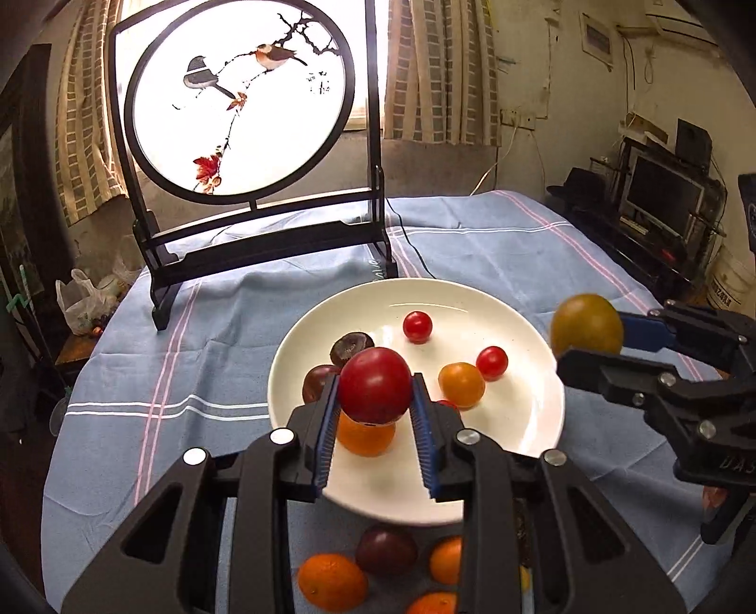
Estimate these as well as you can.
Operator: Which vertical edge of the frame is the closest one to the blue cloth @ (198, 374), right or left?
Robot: Left.
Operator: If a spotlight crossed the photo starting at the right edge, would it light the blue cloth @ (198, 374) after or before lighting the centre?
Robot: After.
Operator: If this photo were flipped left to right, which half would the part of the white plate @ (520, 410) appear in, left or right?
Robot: Left.
